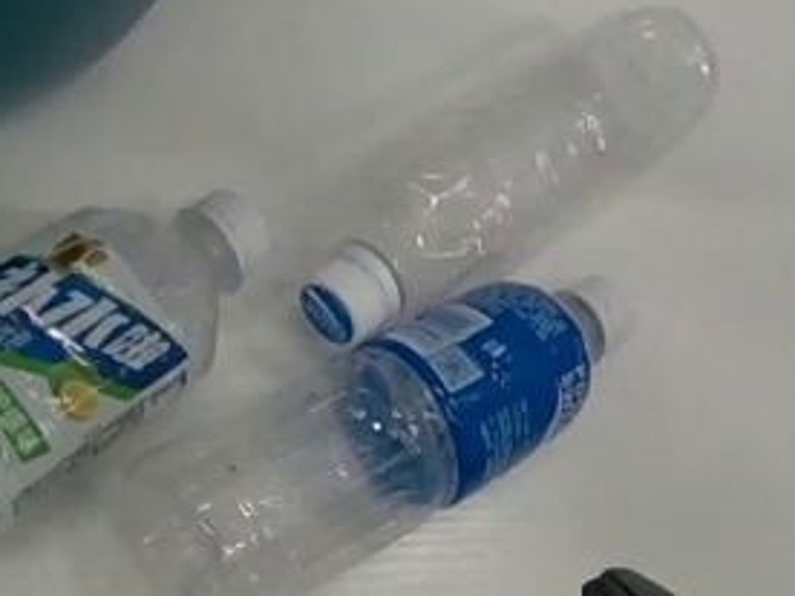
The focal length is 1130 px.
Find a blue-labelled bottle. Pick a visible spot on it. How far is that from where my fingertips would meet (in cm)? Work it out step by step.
Where the fingertips would meet: at (269, 573), depth ≈ 14.9 cm
Blue-labelled bottle: at (243, 513), depth ≈ 37.5 cm
Forward = object depth − fingertip depth = 37.5 − 14.9 = 22.6 cm
Right of the fingertips ≈ -1.7 cm
Down from the fingertips ≈ 0.5 cm
Distance = √(forward² + right² + down²) = √(22.6² + (-1.7)² + 0.5²) = 22.7 cm
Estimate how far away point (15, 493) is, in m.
0.30
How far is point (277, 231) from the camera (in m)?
0.42
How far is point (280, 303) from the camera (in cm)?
41.6
